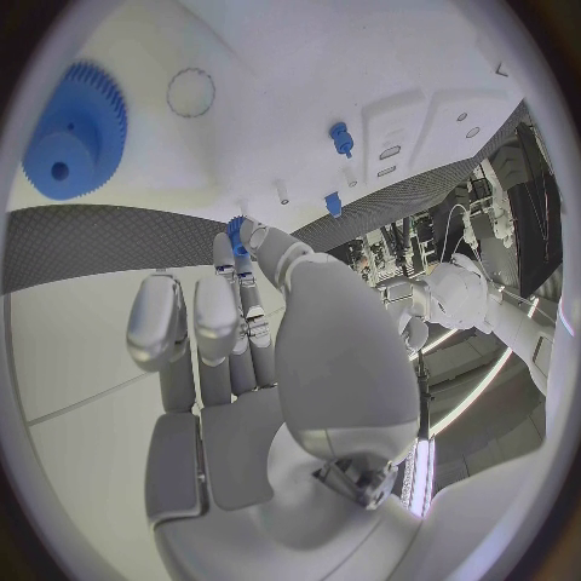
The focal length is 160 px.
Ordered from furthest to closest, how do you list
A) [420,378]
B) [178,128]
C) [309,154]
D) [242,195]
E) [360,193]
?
[420,378] > [360,193] > [242,195] > [309,154] > [178,128]

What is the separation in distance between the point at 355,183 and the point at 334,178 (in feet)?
0.08

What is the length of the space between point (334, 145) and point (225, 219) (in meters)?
0.14

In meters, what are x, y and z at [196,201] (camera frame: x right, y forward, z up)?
(-0.082, 0.130, 0.066)

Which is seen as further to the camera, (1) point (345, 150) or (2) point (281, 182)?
(2) point (281, 182)

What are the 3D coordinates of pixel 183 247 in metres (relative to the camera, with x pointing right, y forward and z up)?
(-0.144, 0.202, 0.049)

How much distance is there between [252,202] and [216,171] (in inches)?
2.56

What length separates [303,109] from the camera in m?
0.08

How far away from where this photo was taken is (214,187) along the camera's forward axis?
0.12 m

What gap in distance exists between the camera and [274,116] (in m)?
0.08

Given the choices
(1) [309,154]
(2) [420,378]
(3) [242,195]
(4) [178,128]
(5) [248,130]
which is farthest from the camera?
(2) [420,378]

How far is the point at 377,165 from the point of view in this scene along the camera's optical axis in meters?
0.15

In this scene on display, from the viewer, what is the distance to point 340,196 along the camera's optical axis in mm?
221

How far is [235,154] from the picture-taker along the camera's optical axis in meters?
0.10

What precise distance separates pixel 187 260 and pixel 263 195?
0.555 ft

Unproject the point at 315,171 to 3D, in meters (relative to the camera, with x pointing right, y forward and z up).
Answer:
(0.031, 0.149, 0.098)

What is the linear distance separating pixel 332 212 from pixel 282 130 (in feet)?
0.44

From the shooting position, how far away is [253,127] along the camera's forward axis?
0.274ft

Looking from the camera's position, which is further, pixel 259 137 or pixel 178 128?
pixel 259 137

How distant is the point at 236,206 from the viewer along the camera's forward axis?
16.3 centimetres

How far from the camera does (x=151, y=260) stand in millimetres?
188

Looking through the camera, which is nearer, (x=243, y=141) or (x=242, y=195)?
(x=243, y=141)

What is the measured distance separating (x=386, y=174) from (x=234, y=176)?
18.9 cm
